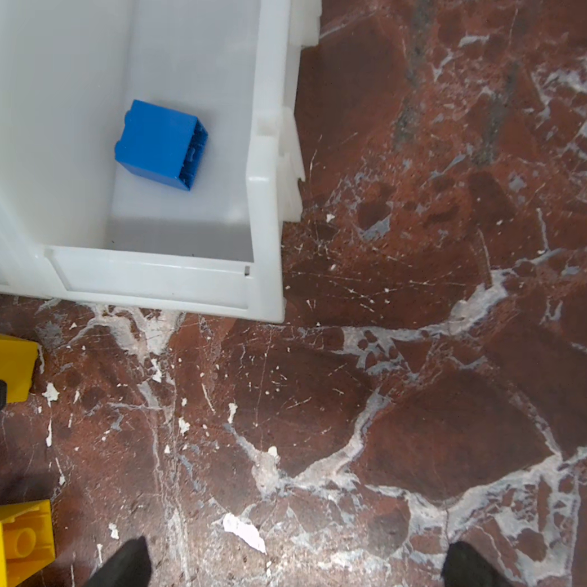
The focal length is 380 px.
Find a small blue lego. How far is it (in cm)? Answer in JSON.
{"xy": [164, 137], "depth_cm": 19.5}
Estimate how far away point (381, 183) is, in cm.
19.9
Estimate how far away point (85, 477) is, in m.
0.21
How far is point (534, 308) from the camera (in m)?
0.18
